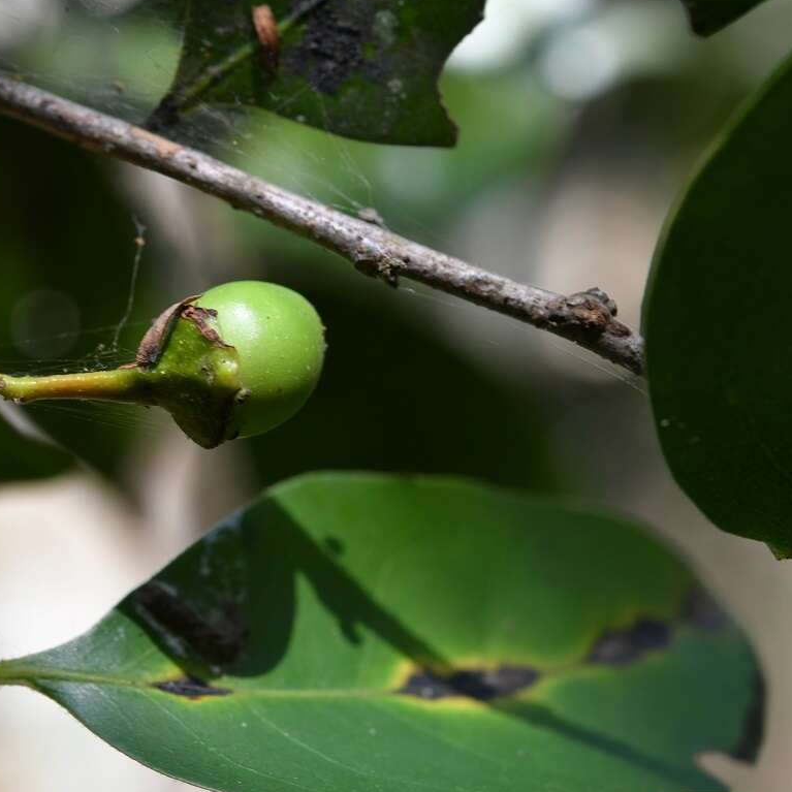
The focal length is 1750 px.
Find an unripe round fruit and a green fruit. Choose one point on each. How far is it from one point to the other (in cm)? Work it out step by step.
Unripe round fruit: at (268, 350), depth ≈ 13.2 cm
Green fruit: at (233, 360), depth ≈ 13.1 cm
Offset in the image plane ≈ 0.3 cm
Depth offset = 13.2 − 13.1 = 0.1 cm
Total distance = √(offset in the image plane² + depth offset²) = √(0.3² + 0.1²) = 0.3 cm
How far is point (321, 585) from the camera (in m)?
0.168
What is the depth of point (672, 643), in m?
0.189
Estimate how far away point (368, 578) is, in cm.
17.3
